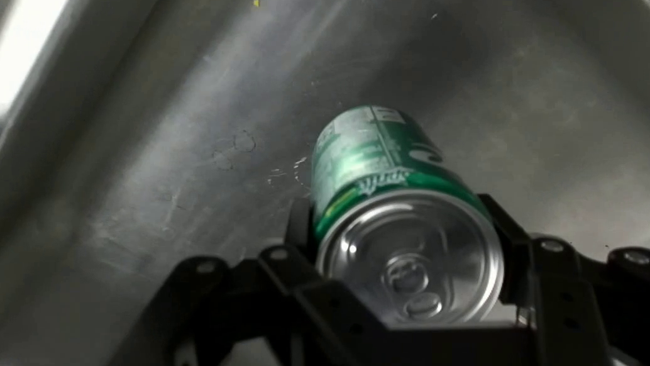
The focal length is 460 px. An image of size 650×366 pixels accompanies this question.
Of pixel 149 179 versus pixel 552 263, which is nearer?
pixel 552 263

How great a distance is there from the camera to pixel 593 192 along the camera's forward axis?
343mm

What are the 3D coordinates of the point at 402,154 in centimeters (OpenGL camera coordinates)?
(2.4, 0.9, -14.8)

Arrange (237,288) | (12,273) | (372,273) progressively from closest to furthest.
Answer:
(237,288) < (372,273) < (12,273)

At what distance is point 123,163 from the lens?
0.324m

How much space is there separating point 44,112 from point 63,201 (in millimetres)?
145

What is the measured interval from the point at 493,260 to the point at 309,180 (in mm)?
211

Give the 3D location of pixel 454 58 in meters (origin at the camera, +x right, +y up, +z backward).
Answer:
(0.080, 0.078, -0.289)

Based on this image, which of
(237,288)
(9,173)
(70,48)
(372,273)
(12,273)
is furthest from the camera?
(12,273)

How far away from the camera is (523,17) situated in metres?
0.275

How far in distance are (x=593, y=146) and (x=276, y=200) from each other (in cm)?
22.4

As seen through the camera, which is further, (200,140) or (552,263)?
(200,140)

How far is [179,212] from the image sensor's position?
0.351 meters

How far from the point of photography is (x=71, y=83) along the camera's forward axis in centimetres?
21.2

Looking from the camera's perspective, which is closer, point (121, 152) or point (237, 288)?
point (237, 288)

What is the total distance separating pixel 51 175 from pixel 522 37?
1.030ft

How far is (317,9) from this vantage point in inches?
10.69

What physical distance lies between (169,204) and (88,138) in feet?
0.254

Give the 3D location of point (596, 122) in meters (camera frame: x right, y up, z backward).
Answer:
(0.179, 0.040, -0.311)

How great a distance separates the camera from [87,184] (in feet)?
1.070

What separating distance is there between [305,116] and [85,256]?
203 millimetres

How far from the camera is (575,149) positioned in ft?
1.059

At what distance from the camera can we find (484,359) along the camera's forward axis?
87 millimetres
